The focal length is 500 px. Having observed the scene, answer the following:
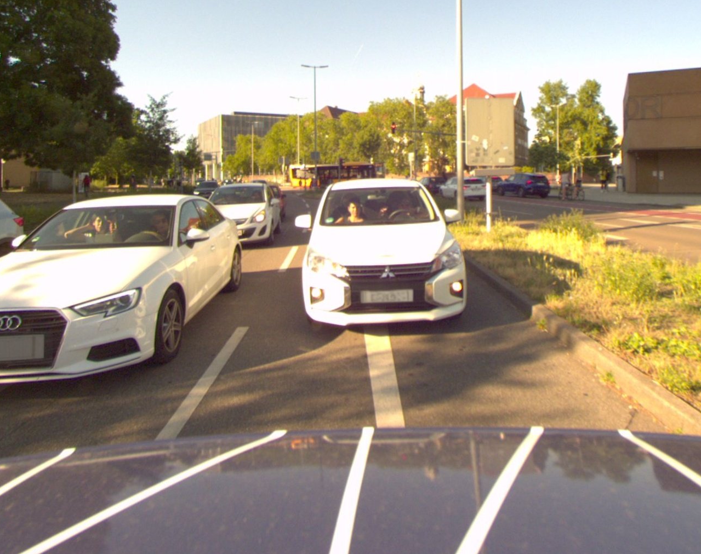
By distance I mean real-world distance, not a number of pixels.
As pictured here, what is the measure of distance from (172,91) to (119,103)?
13.0ft

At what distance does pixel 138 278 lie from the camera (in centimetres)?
438

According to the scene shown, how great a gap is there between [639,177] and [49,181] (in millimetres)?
46947

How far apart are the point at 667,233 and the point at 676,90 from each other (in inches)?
802

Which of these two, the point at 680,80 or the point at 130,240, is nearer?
the point at 130,240

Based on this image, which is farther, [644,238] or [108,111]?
[108,111]

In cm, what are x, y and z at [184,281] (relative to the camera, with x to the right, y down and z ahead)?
(-159, 2, 500)

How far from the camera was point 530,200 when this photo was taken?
94.0 feet

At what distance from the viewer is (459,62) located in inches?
513

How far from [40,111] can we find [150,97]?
6.29 m

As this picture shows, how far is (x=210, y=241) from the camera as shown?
6088 millimetres

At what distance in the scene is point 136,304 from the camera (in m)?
4.08

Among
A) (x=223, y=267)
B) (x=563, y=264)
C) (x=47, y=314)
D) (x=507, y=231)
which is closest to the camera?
(x=47, y=314)

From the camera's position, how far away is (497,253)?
9.32m

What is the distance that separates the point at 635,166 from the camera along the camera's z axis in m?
32.2

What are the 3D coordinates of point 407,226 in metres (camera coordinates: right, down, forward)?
(0.75, -0.67, 6.41)

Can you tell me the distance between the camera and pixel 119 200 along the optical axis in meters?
25.4

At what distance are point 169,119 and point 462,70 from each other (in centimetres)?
2518

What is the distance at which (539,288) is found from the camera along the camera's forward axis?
6460 millimetres

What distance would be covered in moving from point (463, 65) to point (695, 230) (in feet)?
25.8

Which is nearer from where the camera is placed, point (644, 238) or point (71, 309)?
point (71, 309)

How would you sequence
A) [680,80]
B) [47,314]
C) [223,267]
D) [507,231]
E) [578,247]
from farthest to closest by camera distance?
1. [680,80]
2. [507,231]
3. [578,247]
4. [223,267]
5. [47,314]

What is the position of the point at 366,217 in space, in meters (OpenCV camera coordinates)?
(0.26, -0.92, 7.50)
